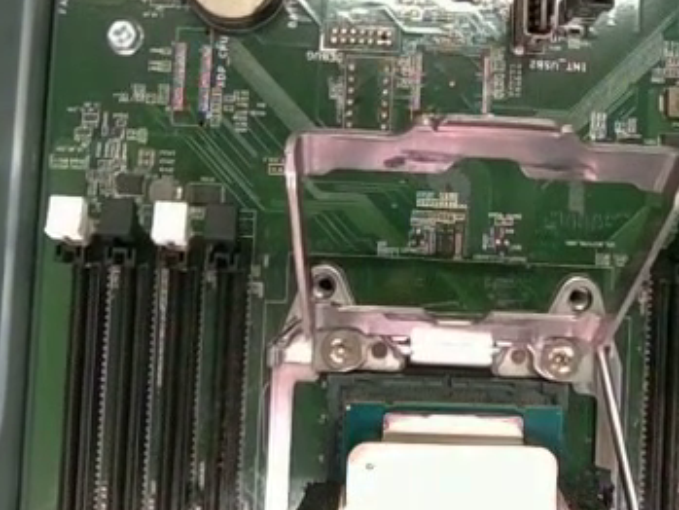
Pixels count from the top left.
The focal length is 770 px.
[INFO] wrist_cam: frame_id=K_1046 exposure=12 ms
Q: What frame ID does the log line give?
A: K_1046
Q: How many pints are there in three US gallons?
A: 24 pints
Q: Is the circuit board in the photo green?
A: Yes, the circuit board is green.
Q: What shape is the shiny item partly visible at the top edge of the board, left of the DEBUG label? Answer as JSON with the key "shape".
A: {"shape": "round"}
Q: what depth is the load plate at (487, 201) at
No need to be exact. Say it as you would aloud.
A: seven inches
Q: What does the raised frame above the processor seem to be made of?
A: Shiny metal
